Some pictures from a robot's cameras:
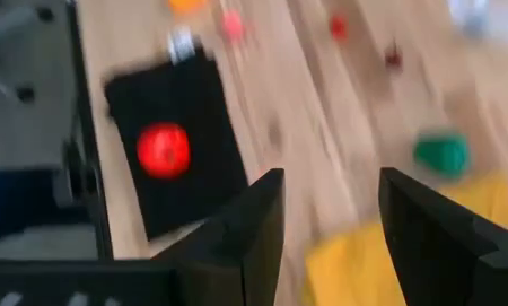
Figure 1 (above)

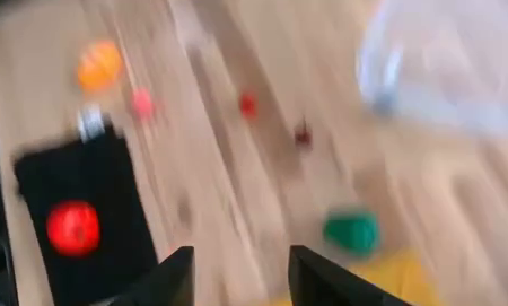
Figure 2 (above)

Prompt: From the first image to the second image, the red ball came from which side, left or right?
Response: right

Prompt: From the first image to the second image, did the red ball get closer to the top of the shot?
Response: no

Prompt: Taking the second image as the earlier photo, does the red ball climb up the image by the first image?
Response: yes

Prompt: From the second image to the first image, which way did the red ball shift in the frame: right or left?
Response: right

